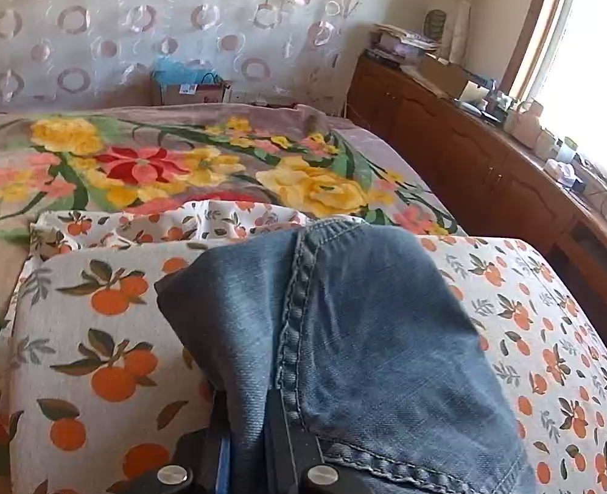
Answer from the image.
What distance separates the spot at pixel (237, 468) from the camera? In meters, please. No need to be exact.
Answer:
0.09 m
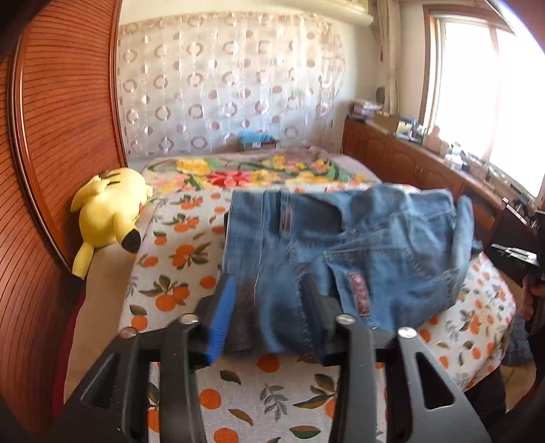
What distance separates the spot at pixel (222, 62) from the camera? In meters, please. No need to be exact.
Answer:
1.39 m
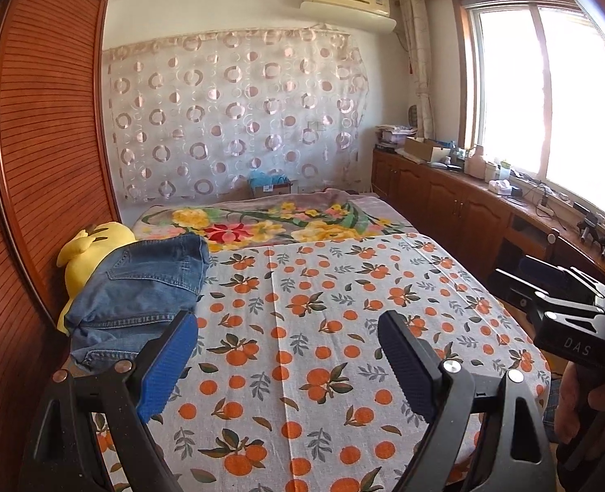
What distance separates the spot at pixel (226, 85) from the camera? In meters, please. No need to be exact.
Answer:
1.60 m
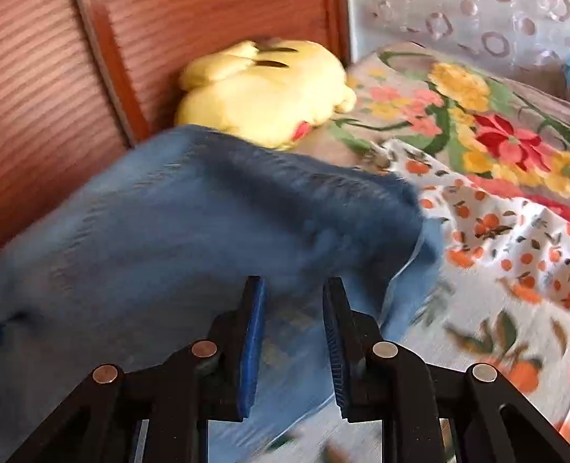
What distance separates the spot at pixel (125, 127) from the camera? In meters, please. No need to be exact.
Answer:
0.50 m
